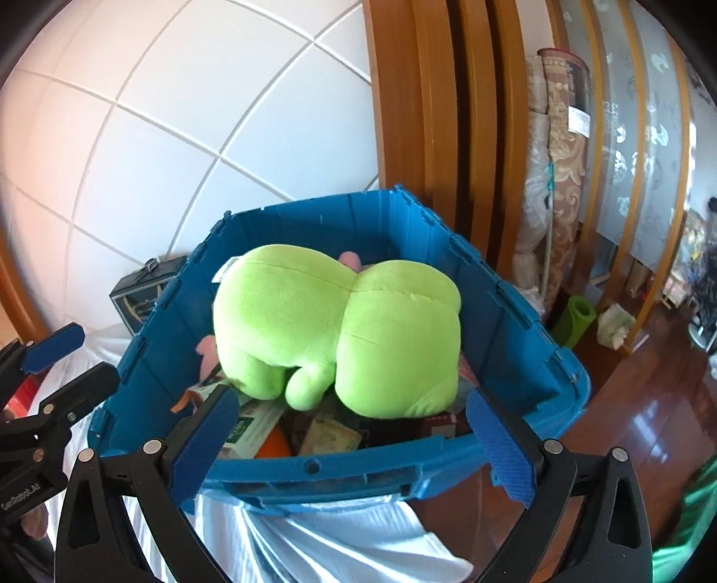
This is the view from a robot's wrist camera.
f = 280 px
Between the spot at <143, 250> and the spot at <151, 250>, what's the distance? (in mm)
About 33 millimeters.
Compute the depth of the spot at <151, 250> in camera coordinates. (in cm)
About 64.7 centimeters.
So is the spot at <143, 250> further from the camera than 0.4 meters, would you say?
Yes.
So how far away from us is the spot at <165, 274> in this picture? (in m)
About 0.452 meters.
